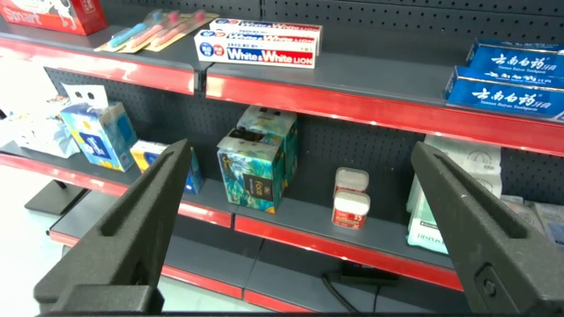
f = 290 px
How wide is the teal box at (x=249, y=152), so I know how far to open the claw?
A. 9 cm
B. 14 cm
B. 14 cm
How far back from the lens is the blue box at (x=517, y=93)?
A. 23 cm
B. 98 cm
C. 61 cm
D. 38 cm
D. 38 cm
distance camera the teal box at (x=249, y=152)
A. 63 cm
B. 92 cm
A. 63 cm
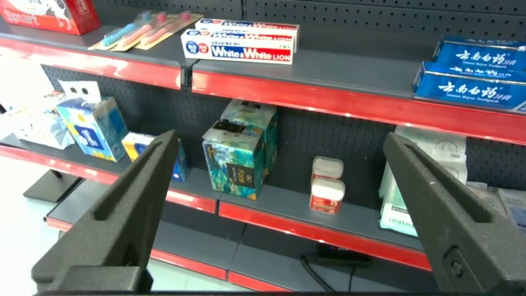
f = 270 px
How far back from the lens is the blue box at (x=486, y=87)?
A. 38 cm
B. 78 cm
A. 38 cm
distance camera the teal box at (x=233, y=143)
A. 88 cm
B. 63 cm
B. 63 cm
